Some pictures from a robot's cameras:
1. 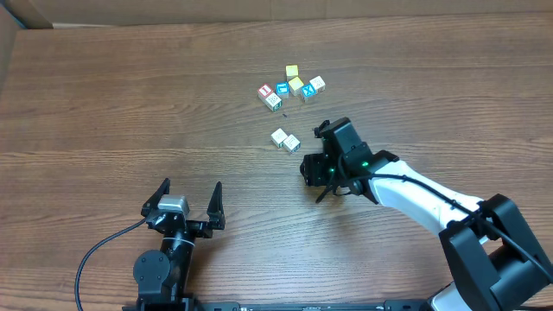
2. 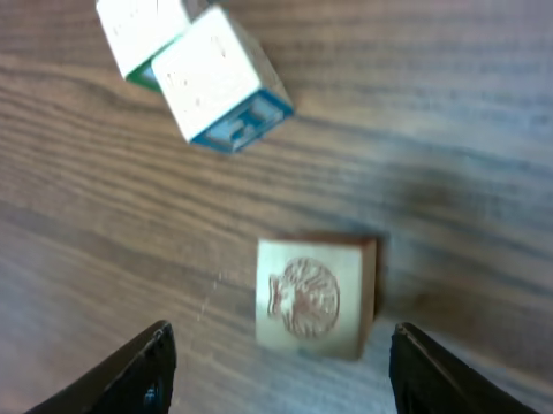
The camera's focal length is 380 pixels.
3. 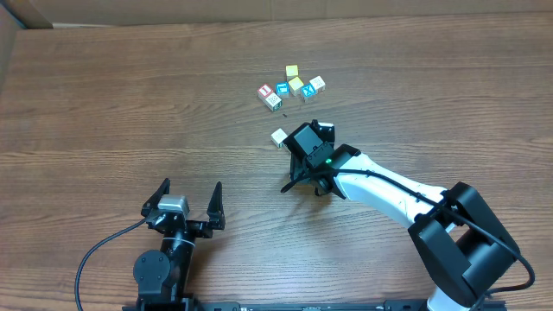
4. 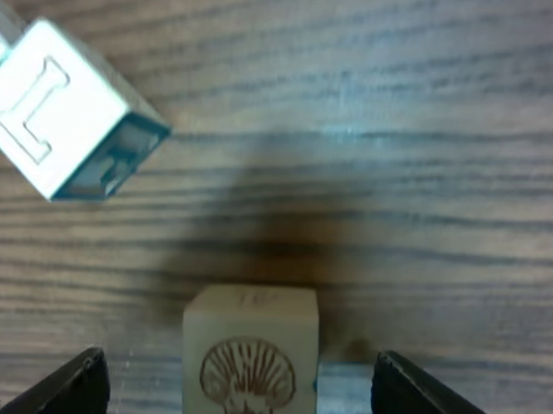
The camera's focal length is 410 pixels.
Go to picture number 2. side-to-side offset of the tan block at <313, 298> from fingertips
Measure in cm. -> Right 0.9 centimetres.
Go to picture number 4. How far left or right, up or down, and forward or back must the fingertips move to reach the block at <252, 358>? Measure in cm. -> Right 0.3 centimetres; up 1.0 centimetres; back 0.5 centimetres.
